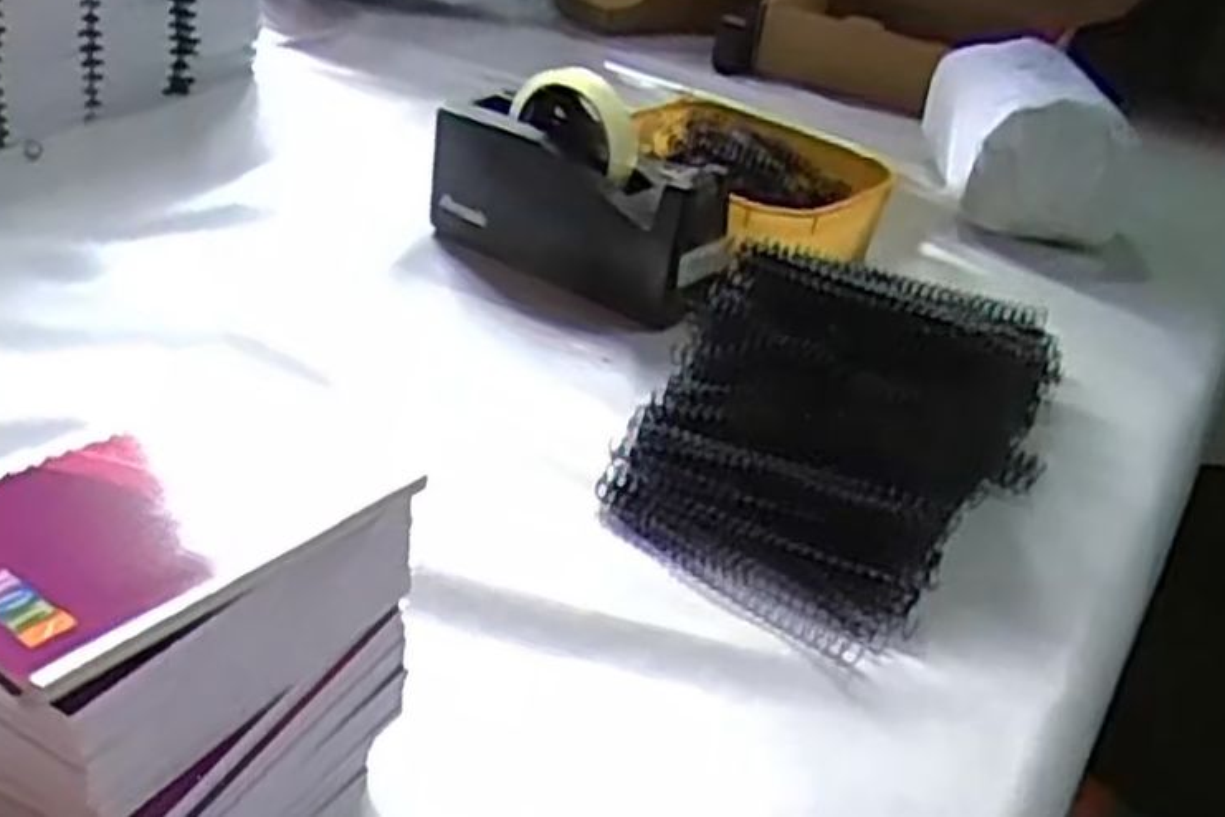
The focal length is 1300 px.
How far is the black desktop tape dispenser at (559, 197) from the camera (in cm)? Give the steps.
Opposite edges: (435, 124), (724, 233)
Actual size ≈ 20.1 cm
Size in the image = √((724 − 435)² + (233 − 124)²) = 309 px
Distance from the camera = focal length × actual size / size in the image = 1300 × 20.1 / 309 = 84.6 cm
